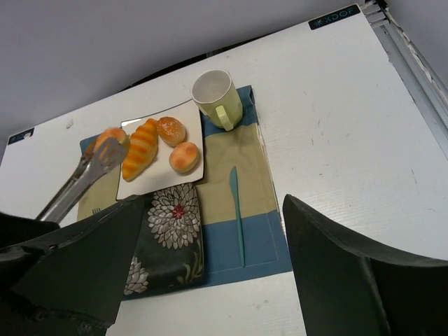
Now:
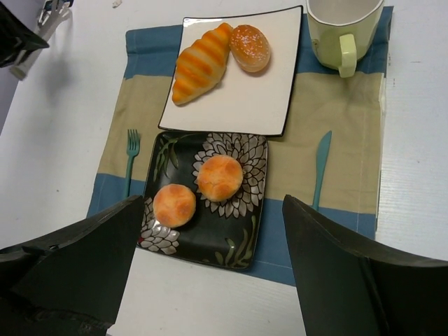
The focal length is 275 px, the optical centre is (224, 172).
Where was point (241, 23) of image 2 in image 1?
[161, 116]
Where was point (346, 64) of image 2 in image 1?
[223, 122]
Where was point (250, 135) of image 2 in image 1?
[182, 184]
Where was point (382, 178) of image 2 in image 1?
[274, 185]
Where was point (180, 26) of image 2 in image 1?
[119, 128]
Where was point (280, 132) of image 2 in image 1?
[201, 176]
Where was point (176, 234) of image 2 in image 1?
[144, 276]
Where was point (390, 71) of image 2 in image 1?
[261, 120]
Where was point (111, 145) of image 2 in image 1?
hidden
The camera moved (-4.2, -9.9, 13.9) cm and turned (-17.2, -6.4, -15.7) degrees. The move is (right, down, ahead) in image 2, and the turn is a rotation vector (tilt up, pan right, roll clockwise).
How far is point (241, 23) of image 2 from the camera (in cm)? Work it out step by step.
Match in image 1: (161, 116)
Lens distortion: small
With the camera's turn undone = (161, 116) rotated by (17.2, 6.4, 15.7) degrees = (218, 11)
Shift in x = 218 - 241 = -23 px
Pixels from centre = 218 - 224 = -6 px
Depth = (focal length * move right - pixels from centre * move ahead) / shift = (275 * (-4.2) - (-6) * 13.9) / (-23) = (-1155 - (-83.4)) / (-23) = -1071.6 / (-23) = 46.6 cm
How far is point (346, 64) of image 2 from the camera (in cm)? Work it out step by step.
Match in image 1: (223, 122)
Lens distortion: small
With the camera's turn undone = (223, 122) rotated by (17.2, 6.4, 15.7) degrees = (283, 35)
Shift in x = 283 - 346 = -63 px
Pixels from centre = 283 - 224 = 59 px
Depth = (focal length * move right - pixels from centre * move ahead) / shift = (275 * (-4.2) - 59 * 13.9) / (-63) = (-1155 - 820.1) / (-63) = -1975.1 / (-63) = 31.4 cm
